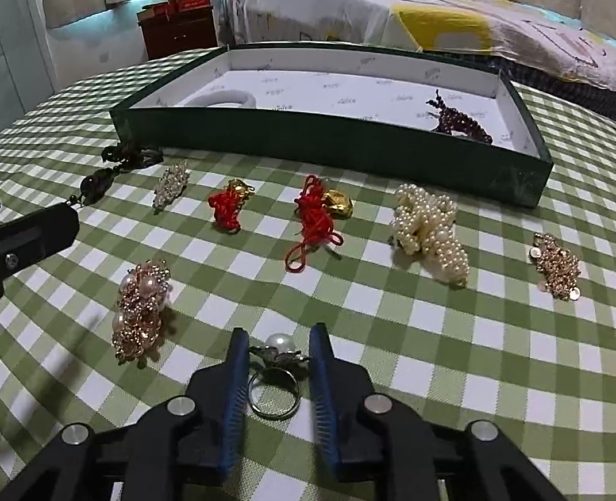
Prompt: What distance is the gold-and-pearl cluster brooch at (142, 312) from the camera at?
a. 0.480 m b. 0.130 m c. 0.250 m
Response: b.

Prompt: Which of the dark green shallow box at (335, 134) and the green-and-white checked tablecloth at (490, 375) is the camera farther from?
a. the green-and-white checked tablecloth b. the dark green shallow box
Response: b.

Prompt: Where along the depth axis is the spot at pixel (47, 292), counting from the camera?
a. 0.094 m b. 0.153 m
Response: b.

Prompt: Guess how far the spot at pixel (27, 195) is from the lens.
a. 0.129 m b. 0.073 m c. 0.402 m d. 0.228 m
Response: d.

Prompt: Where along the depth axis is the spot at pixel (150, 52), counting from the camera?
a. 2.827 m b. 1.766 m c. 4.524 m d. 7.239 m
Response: b.

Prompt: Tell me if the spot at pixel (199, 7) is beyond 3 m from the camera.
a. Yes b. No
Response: b.

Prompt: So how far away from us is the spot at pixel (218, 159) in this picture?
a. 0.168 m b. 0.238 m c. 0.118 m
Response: b.

